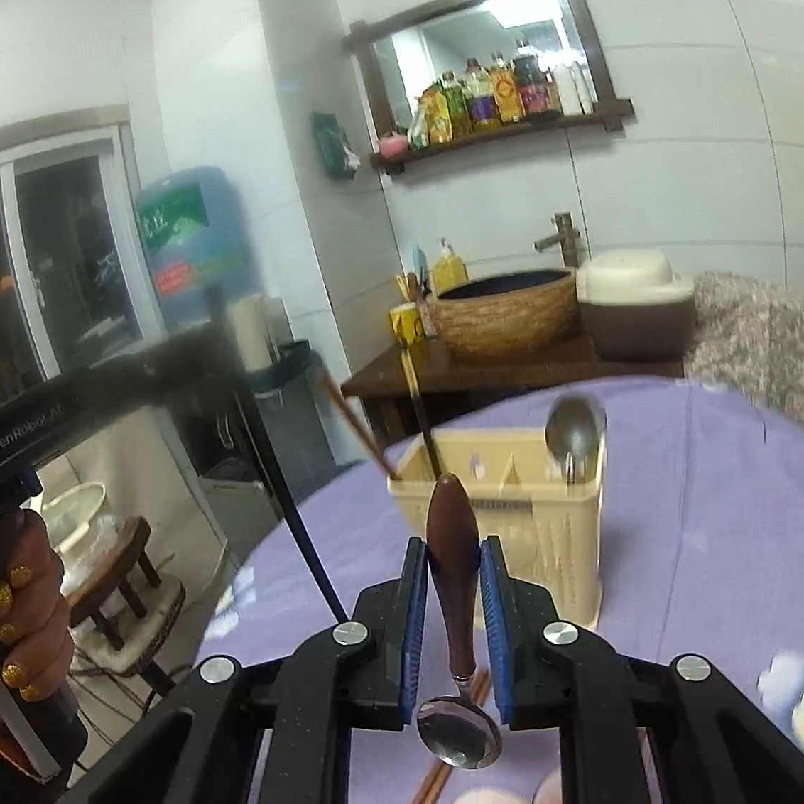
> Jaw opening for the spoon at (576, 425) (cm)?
3.9 centimeters.
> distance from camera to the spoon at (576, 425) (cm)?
28.1 centimeters.
